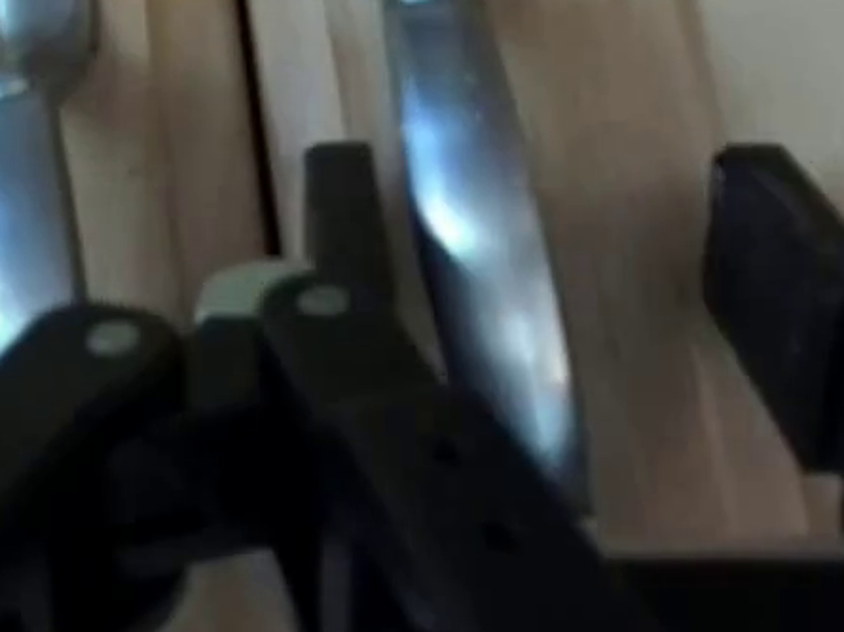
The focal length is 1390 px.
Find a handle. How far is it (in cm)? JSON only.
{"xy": [458, 120], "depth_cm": 15.7}
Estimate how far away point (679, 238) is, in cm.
17.4
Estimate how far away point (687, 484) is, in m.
0.165
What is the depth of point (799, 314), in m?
0.141
